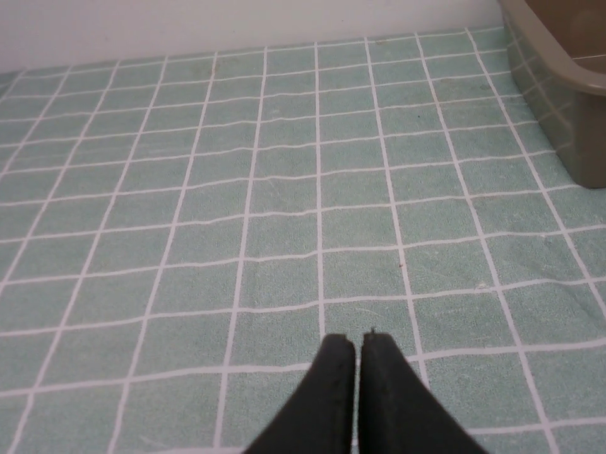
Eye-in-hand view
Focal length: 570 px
The point at (x=310, y=379) is at a depth of nine centimetres.
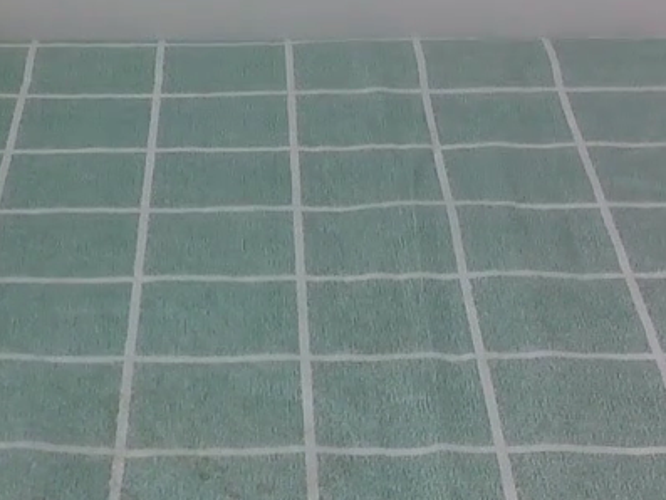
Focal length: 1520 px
The point at (x=205, y=12) is at a depth of fifty-nine centimetres.
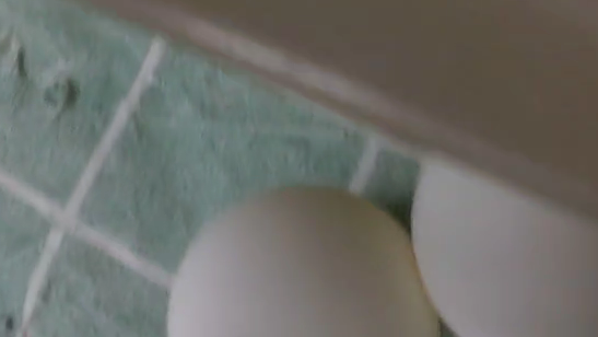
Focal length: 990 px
The point at (x=59, y=179) is at a depth of twenty-two centimetres.
